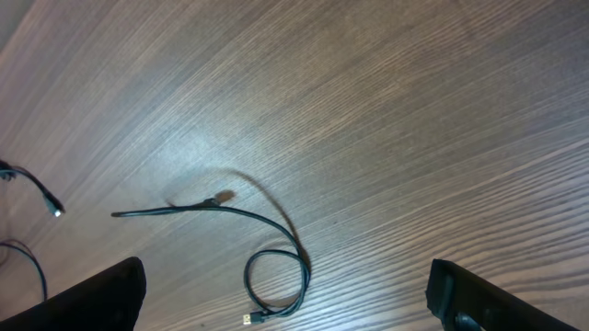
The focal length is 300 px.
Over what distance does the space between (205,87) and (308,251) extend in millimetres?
243

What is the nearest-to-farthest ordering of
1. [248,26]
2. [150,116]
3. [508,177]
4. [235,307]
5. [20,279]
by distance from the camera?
[508,177], [248,26], [150,116], [235,307], [20,279]

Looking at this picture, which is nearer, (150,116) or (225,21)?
(225,21)

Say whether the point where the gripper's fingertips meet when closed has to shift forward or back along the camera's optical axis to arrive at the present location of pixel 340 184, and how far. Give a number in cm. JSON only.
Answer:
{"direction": "forward", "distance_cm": 25.2}

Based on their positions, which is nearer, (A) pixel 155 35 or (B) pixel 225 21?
(B) pixel 225 21

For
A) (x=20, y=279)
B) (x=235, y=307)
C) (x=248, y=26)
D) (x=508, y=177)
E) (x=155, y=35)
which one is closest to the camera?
(x=508, y=177)

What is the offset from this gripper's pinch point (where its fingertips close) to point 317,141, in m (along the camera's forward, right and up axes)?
(0.248, 0.031, 0.062)

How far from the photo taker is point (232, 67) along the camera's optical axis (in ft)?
1.16

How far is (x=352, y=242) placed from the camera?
358 millimetres

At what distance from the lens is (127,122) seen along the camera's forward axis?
1.385 ft

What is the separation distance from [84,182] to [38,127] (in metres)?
0.12

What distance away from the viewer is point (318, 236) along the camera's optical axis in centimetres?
37.1

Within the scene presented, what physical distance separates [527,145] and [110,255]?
0.60m

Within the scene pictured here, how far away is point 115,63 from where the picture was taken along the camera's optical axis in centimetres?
40.5

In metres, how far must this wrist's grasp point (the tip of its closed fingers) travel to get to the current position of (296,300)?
0.34

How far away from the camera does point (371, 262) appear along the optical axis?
0.36 m

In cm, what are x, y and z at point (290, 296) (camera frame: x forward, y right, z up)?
(40.5, -0.1, -17.9)

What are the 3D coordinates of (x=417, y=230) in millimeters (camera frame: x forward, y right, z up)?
(331, 140, -73)

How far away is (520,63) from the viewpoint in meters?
0.27

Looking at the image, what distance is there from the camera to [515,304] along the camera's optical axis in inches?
2.55

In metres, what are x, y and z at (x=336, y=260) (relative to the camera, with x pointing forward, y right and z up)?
(0.371, 0.056, -0.119)

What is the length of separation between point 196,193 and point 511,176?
0.37m

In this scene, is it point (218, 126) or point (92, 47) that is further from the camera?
point (92, 47)

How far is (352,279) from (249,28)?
0.33m

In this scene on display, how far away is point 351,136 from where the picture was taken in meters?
0.33

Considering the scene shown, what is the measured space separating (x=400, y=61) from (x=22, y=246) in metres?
0.74

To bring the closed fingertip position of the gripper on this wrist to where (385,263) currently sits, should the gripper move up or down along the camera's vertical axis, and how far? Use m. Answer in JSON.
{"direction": "down", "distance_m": 0.082}
